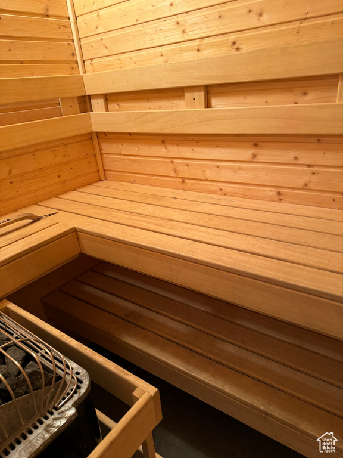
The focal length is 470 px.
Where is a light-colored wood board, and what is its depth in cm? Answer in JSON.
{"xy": [213, 348], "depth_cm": 187.4}
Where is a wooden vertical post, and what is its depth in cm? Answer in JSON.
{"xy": [340, 89], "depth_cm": 182.1}
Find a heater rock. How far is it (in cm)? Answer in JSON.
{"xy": [37, 376], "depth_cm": 138.7}
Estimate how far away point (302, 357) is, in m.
1.777
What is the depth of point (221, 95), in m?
2.152
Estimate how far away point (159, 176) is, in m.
2.570
